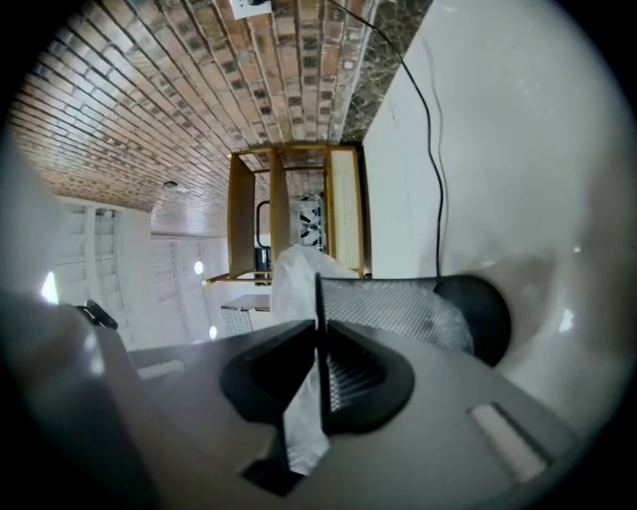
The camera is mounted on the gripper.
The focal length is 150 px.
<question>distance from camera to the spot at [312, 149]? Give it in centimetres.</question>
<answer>Around 76.7 centimetres.</answer>
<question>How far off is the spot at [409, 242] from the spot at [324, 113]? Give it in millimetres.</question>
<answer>Around 606 millimetres.</answer>
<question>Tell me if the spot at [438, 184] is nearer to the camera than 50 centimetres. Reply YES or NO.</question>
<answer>YES.</answer>
